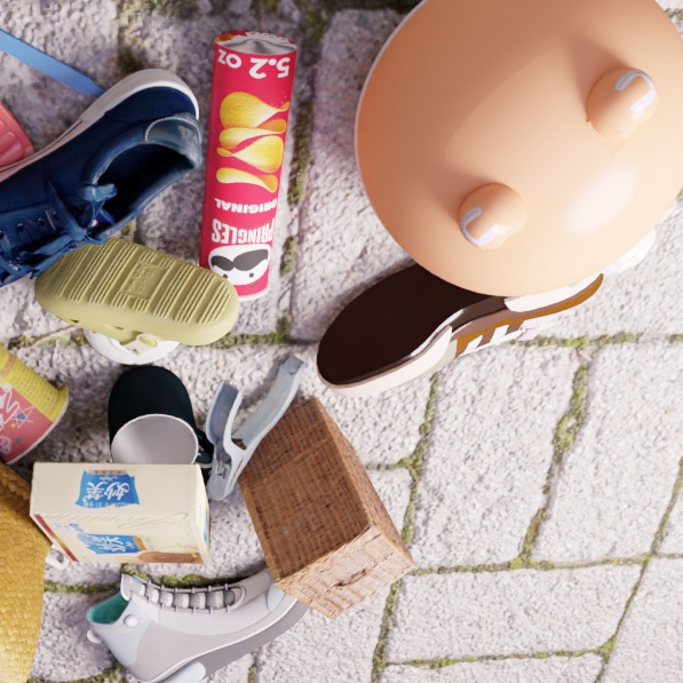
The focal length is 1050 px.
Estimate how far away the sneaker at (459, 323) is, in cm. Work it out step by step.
Edge pixels: (321, 381), (603, 276)
Physical size across the view ≈ 29.5 cm
Apparent size = sqrt((603 - 321)^2 + (381 - 276)^2) = 301 px
Depth = focal length * physical size / apparent size = 1050 * 29.5 / 301 = 102.9 cm
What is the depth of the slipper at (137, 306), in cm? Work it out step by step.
Edge pixels: (40, 272), (222, 337)
Physical size across the view ≈ 17.4 cm
Apparent size = sqrt((222 - 40)^2 + (337 - 272)^2) = 193 px
Depth = focal length * physical size / apparent size = 1050 * 17.4 / 193 = 94.7 cm
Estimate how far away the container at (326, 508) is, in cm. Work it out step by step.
Edge pixels: (271, 429), (363, 601)
Physical size across the view ≈ 19.9 cm
Apparent size = sqrt((363 - 271)^2 + (601 - 429)^2) = 195 px
Depth = focal length * physical size / apparent size = 1050 * 19.9 / 195 = 107.2 cm
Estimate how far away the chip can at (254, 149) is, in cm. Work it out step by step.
Edge pixels: (259, 32), (242, 300)
Physical size across the view ≈ 23.4 cm
Apparent size = sqrt((259 - 242)^2 + (300 - 32)^2) = 269 px
Depth = focal length * physical size / apparent size = 1050 * 23.4 / 269 = 91.3 cm
